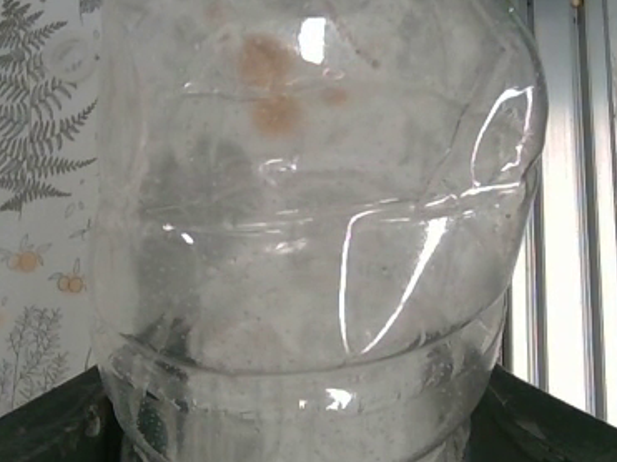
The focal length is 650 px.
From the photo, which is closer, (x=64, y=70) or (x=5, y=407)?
(x=5, y=407)

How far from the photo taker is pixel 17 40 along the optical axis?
17.62 inches

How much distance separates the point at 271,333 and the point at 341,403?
11 mm

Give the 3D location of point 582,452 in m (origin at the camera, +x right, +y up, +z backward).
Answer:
(0.032, -0.026, -0.074)

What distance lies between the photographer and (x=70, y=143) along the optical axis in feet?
1.388

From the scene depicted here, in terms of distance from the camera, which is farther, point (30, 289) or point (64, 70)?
point (64, 70)

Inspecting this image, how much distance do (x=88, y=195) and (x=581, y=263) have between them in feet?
0.980

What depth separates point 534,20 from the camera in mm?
402

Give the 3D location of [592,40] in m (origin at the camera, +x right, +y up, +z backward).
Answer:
(0.170, 0.114, -0.395)

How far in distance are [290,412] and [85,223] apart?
0.369 meters

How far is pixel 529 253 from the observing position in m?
0.370

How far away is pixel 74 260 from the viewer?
403mm

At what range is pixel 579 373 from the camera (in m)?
0.351

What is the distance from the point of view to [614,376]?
34.8 centimetres

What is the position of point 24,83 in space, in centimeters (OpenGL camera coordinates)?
(-19.2, 9.9, -43.9)

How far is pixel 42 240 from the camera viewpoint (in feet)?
1.344

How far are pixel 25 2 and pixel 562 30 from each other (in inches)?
14.07

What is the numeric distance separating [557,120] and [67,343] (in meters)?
0.322

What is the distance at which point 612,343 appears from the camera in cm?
35.2
